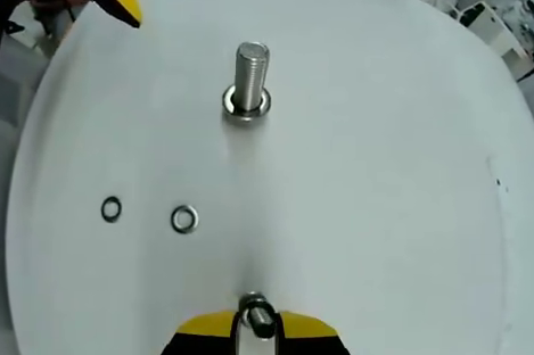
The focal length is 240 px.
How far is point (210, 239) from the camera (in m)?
0.157
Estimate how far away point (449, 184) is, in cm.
18.3
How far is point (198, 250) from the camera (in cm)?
15.5
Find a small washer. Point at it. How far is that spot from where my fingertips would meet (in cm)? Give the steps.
Where the fingertips would meet: at (254, 319), depth: about 12.5 cm
Small washer: at (185, 211), depth: about 16.0 cm
Ahead = object depth - fingertip depth = 16.0 - 12.5 = 3.5 cm
Right of the fingertips: about -4.6 cm
Down from the fingertips: about -6.0 cm
Straight-line distance = sqrt(ahead^2 + right^2 + down^2) = sqrt(3.5^2 + (-4.6)^2 + (-6.0)^2) = 8.3 cm
